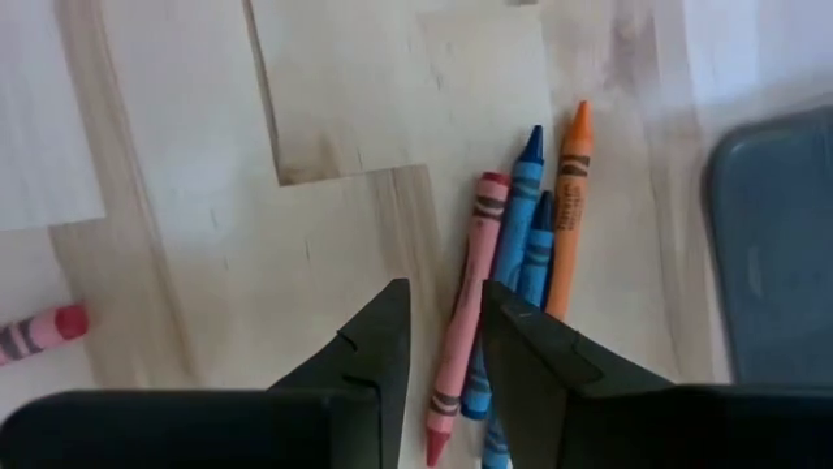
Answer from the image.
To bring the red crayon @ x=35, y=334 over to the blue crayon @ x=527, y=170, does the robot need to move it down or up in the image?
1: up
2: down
1
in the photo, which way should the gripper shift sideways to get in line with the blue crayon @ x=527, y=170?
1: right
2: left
1
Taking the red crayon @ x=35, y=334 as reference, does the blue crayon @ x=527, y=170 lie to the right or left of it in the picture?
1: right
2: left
1
